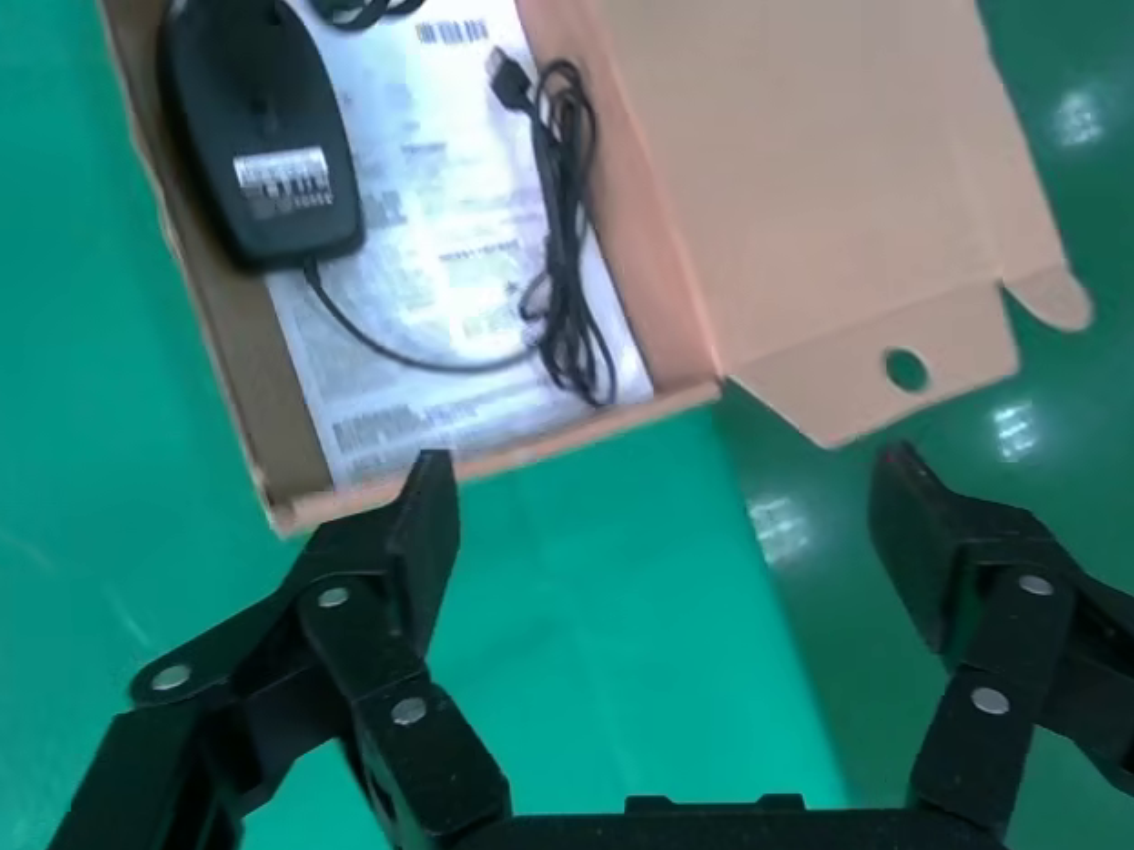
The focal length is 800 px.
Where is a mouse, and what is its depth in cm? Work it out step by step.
Location: (248, 95)
Opposite edges: (176, 148), (336, 105)
Span in the image = √((336 − 176)² + (148 − 105)²) = 166 px
Real span ≈ 5.9 cm
Distance from the camera = focal length × real span ÷ span in the image = 800 × 5.9 ÷ 166 = 28.4 cm
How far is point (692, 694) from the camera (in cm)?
35.6
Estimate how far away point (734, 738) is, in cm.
36.2
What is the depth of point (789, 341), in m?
0.342
